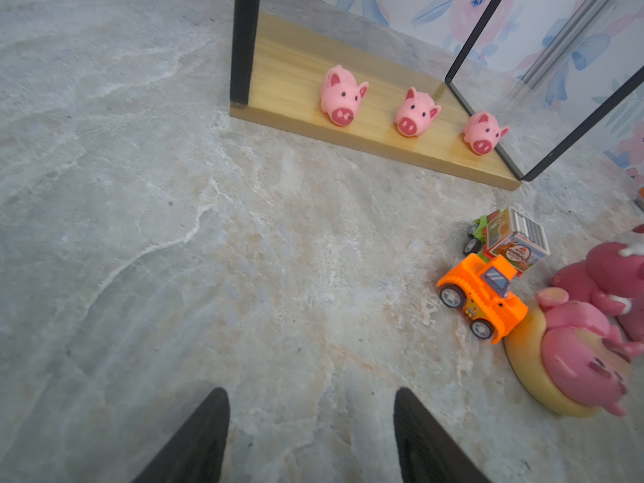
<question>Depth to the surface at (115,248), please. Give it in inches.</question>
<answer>4.6 in</answer>
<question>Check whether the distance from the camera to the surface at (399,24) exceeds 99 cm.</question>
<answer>no</answer>
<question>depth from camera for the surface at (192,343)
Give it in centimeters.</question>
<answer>10.6 cm</answer>
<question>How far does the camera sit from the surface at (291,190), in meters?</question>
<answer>0.177 m</answer>
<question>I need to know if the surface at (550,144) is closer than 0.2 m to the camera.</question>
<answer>no</answer>
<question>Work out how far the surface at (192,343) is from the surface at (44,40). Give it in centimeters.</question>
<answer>22.4 cm</answer>
